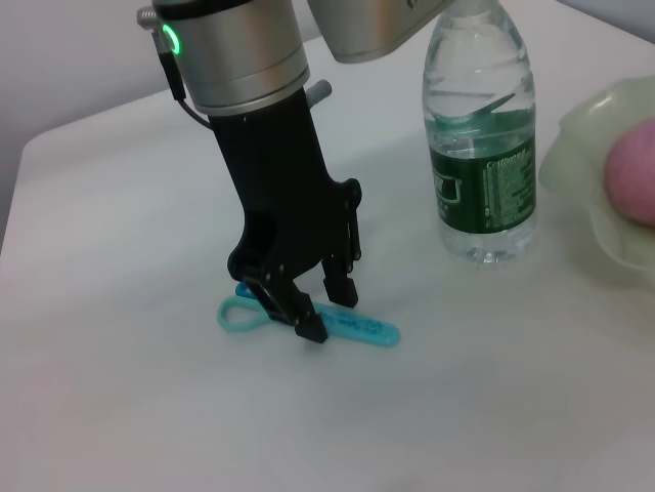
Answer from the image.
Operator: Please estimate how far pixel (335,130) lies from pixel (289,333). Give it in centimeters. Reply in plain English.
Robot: The real-world distance between pixel (335,130) and pixel (289,333) is approximately 24.2 centimeters.
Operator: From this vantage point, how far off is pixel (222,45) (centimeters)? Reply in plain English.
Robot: From where the picture was taken, pixel (222,45) is about 25.0 centimeters away.
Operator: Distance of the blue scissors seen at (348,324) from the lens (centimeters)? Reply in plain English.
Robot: From the lens, the blue scissors seen at (348,324) is about 36.4 centimeters away.
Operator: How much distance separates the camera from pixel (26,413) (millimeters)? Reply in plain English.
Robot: From where the picture was taken, pixel (26,413) is about 378 millimeters away.
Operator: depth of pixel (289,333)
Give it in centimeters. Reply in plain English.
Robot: The depth of pixel (289,333) is 38.0 centimeters.
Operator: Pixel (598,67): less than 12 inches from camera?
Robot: No
